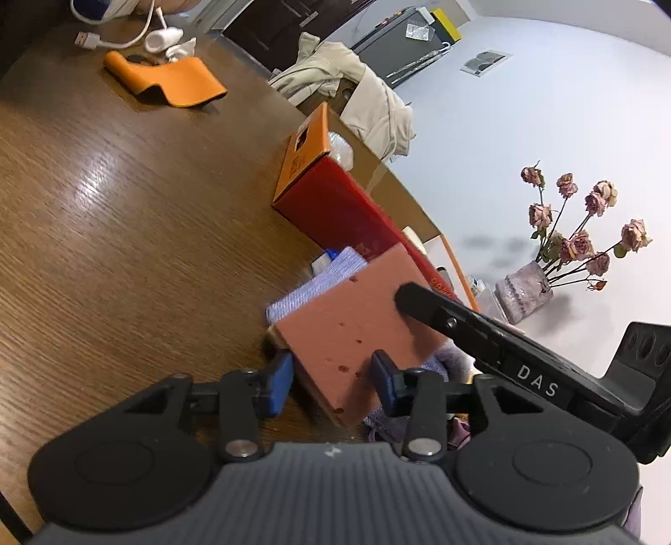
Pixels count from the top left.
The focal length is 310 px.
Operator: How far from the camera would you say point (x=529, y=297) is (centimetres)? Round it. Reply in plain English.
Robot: Roughly 74 centimeters from the viewpoint.
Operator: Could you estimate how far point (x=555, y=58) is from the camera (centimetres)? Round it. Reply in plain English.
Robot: 118 centimeters, roughly.
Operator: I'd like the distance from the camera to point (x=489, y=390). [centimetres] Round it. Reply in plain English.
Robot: Close to 8 centimeters.
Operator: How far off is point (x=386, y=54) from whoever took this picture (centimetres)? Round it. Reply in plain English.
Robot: Roughly 230 centimeters from the viewpoint.
